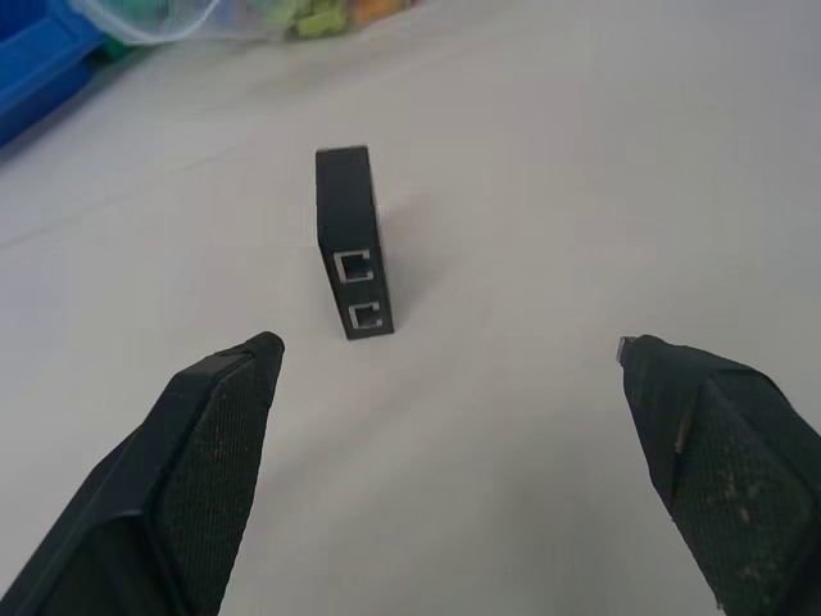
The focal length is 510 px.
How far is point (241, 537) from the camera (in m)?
0.08
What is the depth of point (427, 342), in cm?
19.2
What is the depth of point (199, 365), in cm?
8.1
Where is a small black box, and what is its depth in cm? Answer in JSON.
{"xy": [347, 205], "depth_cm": 16.8}
